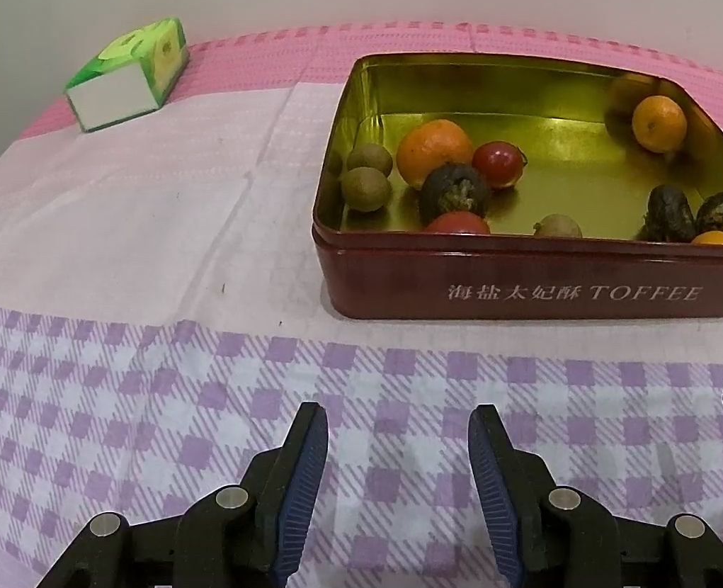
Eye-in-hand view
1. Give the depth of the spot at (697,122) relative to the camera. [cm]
22.4 centimetres
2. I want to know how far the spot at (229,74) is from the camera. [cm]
39.4 centimetres
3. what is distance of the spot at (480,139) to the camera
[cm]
27.7 centimetres
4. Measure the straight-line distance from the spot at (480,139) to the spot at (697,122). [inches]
6.5 inches
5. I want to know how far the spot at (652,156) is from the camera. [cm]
25.6 centimetres
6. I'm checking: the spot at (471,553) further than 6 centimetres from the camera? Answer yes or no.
yes
